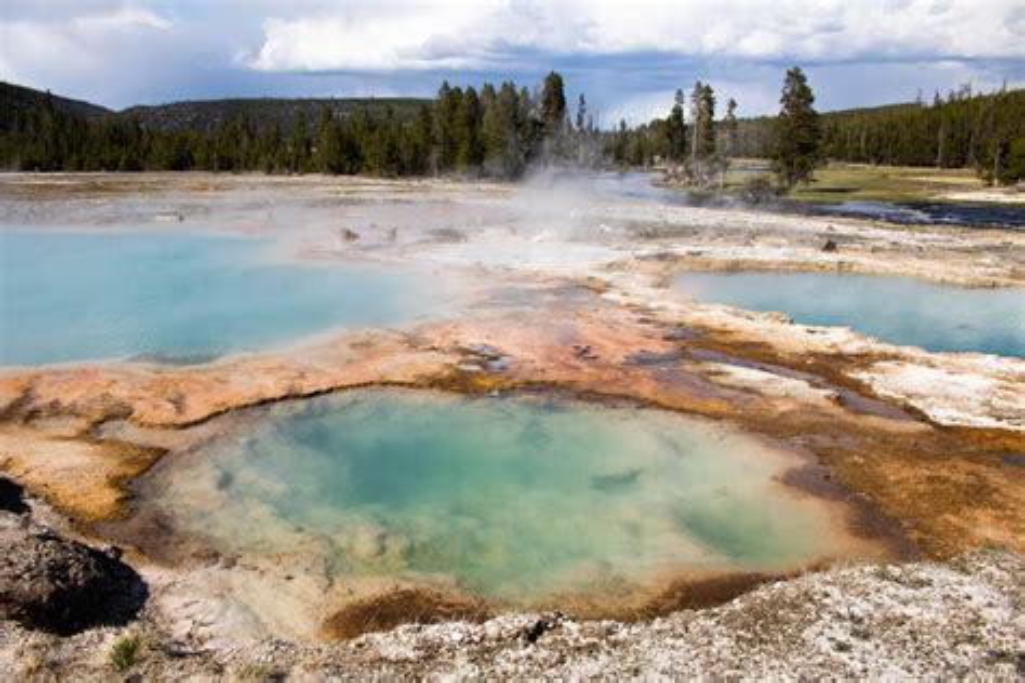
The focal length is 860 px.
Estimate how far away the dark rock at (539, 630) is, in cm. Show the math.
Opposite edges: (523, 640), (560, 614)
Real size: about 39.0 cm
Size in pixels = sqrt((560 - 523)^2 + (640 - 614)^2) = 45 px
Depth = focal length * real size / size in pixels = 860 * 39.0 / 45 = 745.3 cm
